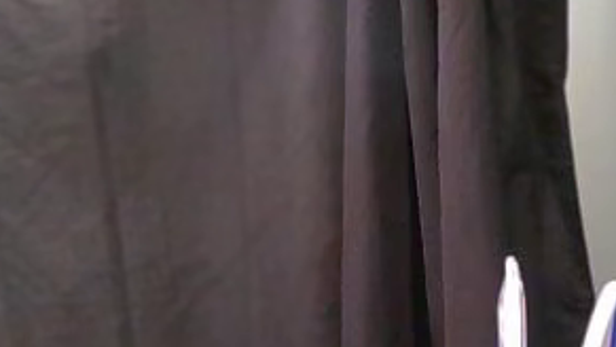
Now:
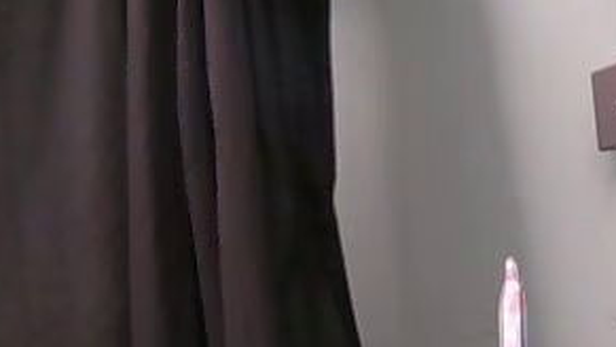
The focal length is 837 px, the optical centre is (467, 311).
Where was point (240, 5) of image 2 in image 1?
out of view
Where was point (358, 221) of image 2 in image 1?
[588, 127]
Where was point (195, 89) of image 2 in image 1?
out of view
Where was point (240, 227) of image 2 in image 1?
[461, 112]
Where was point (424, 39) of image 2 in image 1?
out of view
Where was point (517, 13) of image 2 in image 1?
out of view
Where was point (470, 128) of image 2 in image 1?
out of view
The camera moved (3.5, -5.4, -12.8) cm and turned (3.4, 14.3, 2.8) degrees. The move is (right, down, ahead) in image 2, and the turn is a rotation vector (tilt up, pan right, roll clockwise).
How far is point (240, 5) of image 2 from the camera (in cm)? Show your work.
In image 1: out of view, so can't triangulate
Estimated depth: about 105.2 cm
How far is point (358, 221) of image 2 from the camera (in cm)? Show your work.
In image 1: (588, 127)
Lens distortion: small
With the camera's turn undone = (588, 127) rotated by (-3.4, -14.3, -2.8) degrees = (370, 179)
Parallax in y = 179 - 221 = -42 px
Pixels from centre = 179 - 311 = -132 px
Depth = (focal length * move down - pixels from centre * move ahead) / parallax = (837 * (-5.4) - (-132) * (-12.8)) / (-42) = (-4519.8 - 1689.6) / (-42) = -6209.4 / (-42) = 147.8 cm
